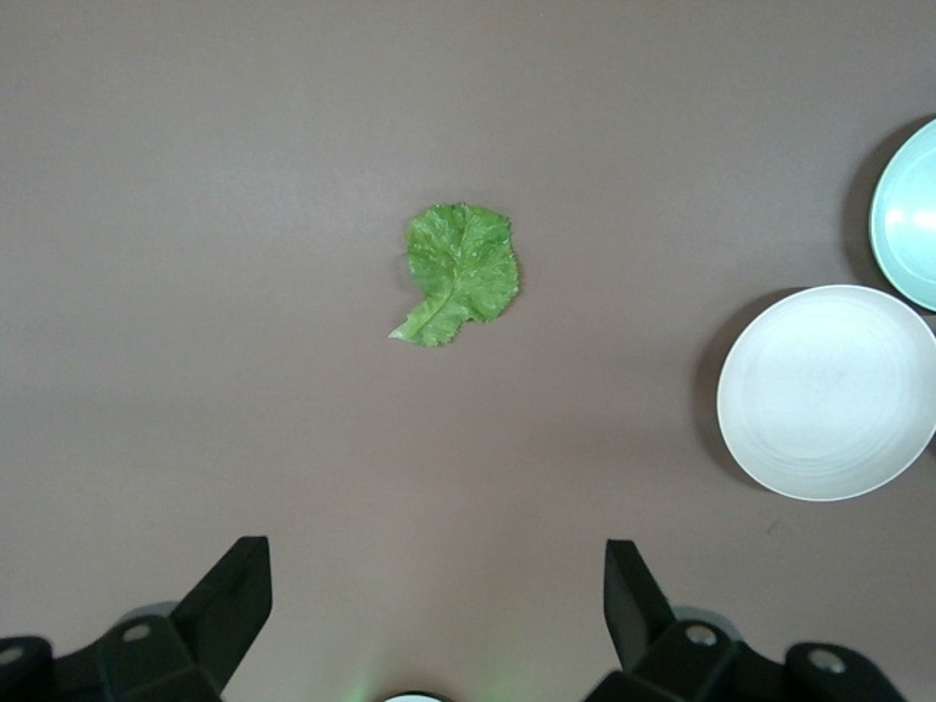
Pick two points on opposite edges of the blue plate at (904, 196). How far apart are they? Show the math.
Real size ≈ 14.1 cm
Opposite edges: (903, 145), (903, 294)
Size in pixels = 294 - 145 = 149 px
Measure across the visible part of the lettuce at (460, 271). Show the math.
Real size ≈ 14.0 cm
Opposite edges: (449, 339), (472, 207)
Size in pixels = √((472 - 449)² + (339 - 207)²) = 134 px
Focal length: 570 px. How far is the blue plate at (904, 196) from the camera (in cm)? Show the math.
Depth = focal length × real size / size in pixels = 570 × 14.1 / 149 = 53.9 cm
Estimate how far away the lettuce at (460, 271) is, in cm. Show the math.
Depth = focal length × real size / size in pixels = 570 × 14.0 / 134 = 59.6 cm
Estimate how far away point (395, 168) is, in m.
0.585
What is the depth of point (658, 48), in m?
0.551
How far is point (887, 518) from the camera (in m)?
0.613
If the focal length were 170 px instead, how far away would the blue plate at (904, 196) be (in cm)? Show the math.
Depth = focal length × real size / size in pixels = 170 × 14.1 / 149 = 16.1 cm
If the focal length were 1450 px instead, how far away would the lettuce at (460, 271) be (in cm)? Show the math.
Depth = focal length × real size / size in pixels = 1450 × 14.0 / 134 = 151.5 cm
